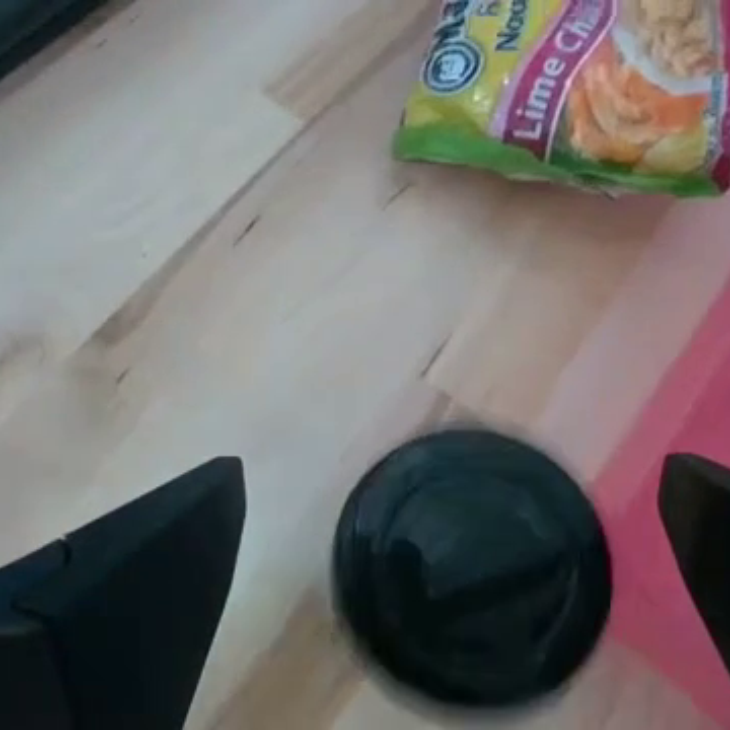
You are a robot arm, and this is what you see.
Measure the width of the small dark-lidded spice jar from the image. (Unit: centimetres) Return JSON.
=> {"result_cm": 4.3}
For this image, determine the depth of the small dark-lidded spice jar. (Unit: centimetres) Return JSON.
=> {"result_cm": 9.7}
